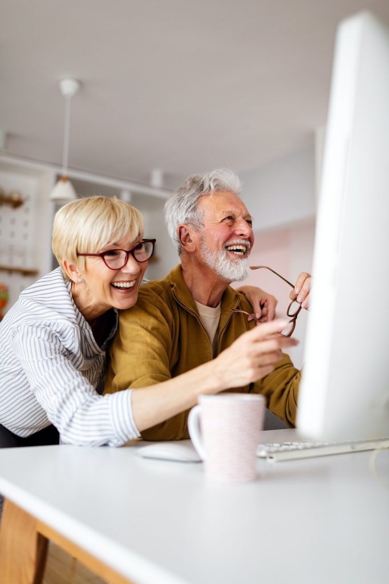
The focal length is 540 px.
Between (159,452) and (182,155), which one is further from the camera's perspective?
(182,155)

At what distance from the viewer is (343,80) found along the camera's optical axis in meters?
0.40

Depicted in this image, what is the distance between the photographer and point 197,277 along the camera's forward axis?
63.4 inches

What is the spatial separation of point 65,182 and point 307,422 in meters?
3.96

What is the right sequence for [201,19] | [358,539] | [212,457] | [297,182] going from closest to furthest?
[358,539] < [212,457] < [201,19] < [297,182]

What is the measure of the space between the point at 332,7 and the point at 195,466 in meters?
3.01

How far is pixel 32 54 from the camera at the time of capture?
360 centimetres

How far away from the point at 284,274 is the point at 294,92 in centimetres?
232

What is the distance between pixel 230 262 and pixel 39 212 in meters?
4.37

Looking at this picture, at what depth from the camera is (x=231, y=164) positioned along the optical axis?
555 centimetres

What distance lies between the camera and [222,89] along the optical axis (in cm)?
396

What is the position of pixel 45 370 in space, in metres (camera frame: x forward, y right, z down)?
(0.99, -0.28, 0.14)

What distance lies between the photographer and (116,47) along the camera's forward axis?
3.45 meters

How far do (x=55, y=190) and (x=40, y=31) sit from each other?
3.62 feet

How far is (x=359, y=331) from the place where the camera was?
442 millimetres

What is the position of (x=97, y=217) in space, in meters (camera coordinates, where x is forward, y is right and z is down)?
(1.20, -0.22, -0.17)

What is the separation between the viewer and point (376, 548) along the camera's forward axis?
0.48 m

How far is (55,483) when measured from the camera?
25.3 inches

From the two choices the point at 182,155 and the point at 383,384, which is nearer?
the point at 383,384

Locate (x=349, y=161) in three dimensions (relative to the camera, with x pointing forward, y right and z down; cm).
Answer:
(41, 12, -10)

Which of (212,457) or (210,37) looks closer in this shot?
(212,457)

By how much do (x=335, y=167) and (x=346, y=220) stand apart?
0.04 metres

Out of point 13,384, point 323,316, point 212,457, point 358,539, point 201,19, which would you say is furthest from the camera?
point 201,19
